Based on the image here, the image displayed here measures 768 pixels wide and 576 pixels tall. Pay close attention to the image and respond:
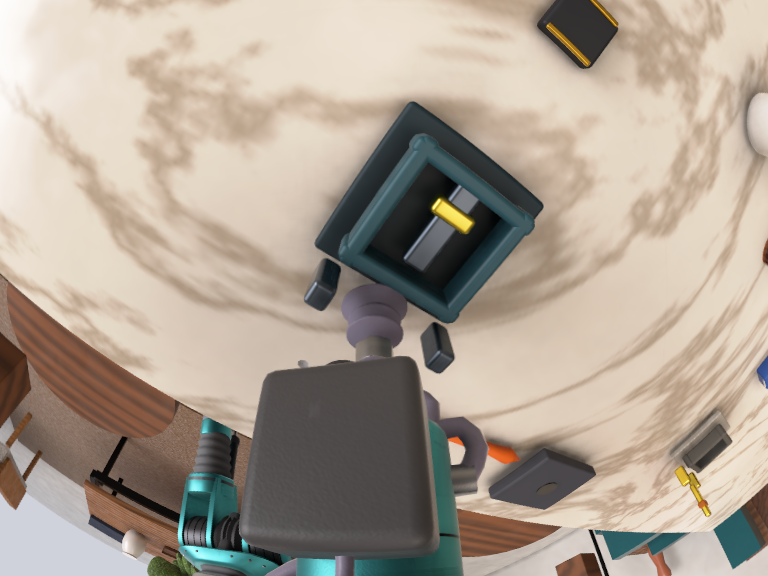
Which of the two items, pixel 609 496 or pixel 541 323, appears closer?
pixel 541 323

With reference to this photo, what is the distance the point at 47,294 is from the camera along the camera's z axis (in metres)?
0.149

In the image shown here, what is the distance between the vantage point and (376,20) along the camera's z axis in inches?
4.01

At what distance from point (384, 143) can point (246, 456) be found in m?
1.932

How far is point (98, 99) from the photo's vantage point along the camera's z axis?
0.106 metres

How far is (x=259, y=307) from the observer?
6.11 inches

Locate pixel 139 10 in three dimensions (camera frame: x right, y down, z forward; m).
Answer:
(-0.099, -0.112, 0.090)

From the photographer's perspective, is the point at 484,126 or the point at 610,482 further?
the point at 610,482

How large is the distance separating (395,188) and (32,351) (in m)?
0.691

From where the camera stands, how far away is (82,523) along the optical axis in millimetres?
2736

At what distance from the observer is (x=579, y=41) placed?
9.6 cm

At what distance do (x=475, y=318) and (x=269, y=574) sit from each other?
131 millimetres

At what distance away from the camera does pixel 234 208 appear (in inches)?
5.26

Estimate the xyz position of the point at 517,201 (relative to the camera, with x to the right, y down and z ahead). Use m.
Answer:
(0.050, -0.032, 0.126)

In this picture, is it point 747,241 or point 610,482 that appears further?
point 610,482

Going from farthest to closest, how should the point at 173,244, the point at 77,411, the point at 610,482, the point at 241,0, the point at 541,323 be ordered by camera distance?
1. the point at 77,411
2. the point at 610,482
3. the point at 541,323
4. the point at 173,244
5. the point at 241,0

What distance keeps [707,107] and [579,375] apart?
0.163 meters

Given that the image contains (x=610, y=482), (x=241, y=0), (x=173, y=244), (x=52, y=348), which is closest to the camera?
(x=241, y=0)

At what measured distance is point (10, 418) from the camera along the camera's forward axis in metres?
1.713

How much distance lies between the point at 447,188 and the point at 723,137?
0.524ft

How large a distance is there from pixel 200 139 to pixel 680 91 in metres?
0.211

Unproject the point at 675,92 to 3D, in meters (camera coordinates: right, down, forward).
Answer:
(0.133, -0.089, 0.108)

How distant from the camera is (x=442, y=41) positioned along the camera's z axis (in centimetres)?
10.6
